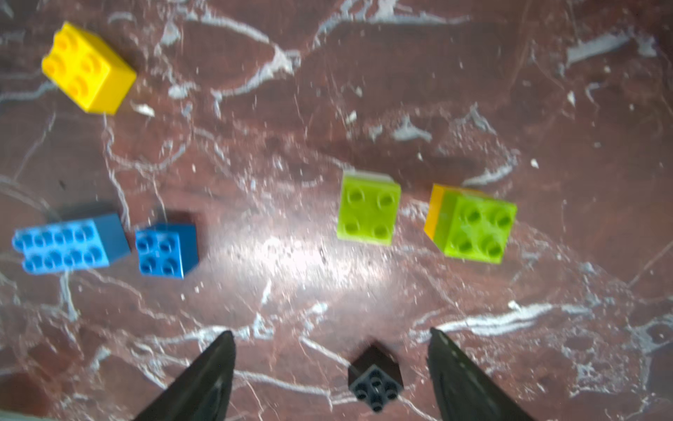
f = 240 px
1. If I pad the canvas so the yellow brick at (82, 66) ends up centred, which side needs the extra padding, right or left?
left
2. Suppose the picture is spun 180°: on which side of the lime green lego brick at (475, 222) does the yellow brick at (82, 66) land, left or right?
right
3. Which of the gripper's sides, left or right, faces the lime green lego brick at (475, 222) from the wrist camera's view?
right
